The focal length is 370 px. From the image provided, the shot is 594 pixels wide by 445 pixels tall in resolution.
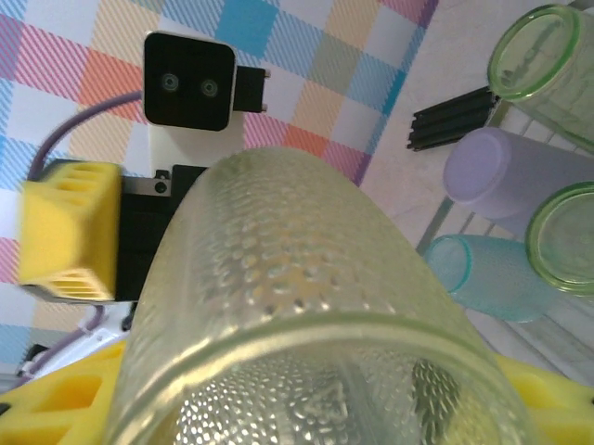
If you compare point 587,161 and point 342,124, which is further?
point 342,124

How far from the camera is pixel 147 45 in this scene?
162mm

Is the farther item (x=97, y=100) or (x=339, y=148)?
(x=339, y=148)

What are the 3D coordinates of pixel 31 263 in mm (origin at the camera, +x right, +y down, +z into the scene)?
(-79, 12, 109)

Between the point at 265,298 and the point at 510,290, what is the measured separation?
312 mm

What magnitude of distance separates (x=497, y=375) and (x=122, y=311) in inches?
12.61

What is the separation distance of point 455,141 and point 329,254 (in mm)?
500

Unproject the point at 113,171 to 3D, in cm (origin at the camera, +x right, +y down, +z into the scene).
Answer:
(-7.2, -2.1, 14.7)

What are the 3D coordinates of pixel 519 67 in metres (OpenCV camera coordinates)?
(0.152, -0.105, 0.242)

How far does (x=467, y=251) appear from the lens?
30.2 centimetres

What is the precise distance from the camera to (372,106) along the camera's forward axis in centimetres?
73.0

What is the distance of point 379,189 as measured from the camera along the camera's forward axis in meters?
0.65

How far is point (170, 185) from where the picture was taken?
7.05 inches

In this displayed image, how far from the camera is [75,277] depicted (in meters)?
0.11

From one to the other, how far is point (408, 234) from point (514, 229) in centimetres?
26.7

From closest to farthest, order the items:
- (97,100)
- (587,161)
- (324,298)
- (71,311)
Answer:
(324,298), (587,161), (97,100), (71,311)

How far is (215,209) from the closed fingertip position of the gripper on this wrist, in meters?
0.04

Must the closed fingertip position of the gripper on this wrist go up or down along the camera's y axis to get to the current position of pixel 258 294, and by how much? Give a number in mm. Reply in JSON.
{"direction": "up", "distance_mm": 23}

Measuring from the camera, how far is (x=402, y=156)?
2.016ft

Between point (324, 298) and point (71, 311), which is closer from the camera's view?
point (324, 298)

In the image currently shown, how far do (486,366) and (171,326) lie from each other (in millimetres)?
58

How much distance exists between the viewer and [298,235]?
0.07 metres

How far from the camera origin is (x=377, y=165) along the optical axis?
2.231 feet

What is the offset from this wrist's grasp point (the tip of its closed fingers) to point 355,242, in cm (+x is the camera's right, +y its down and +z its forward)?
(1.2, -3.1, -1.6)

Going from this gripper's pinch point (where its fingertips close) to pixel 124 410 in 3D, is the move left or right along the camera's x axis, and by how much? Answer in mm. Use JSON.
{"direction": "left", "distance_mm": 29}

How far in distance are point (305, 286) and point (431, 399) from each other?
0.06 m

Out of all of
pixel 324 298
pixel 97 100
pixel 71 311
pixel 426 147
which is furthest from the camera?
pixel 71 311
